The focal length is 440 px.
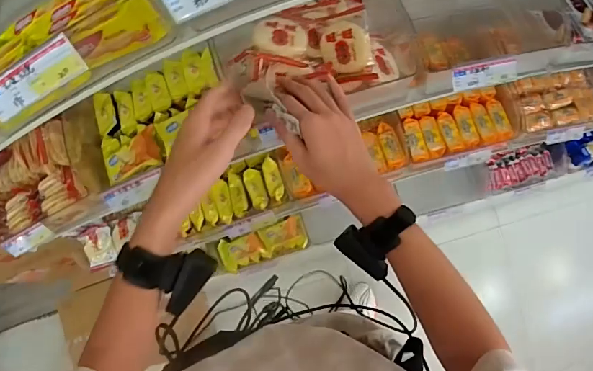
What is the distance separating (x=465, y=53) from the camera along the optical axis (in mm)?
900

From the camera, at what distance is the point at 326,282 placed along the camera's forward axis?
44.26 inches

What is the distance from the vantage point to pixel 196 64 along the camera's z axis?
0.667 m

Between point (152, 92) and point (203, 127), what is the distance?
0.285 metres

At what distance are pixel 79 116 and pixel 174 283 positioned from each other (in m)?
0.402

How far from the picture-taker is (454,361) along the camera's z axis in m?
0.441

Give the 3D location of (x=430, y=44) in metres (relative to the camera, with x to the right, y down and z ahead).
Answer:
(0.287, -0.316, 0.902)

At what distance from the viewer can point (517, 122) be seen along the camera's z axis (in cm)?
82.6

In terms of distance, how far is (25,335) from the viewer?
1.660 meters

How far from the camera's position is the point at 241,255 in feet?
3.654

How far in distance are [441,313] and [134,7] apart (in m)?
0.421

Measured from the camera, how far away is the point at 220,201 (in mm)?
876

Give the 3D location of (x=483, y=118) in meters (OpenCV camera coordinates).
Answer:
(0.380, -0.153, 0.850)

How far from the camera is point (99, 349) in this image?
0.393m

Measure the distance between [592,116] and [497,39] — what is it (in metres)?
0.271

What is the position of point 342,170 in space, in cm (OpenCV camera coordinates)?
(5.0, -1.8, 48.9)
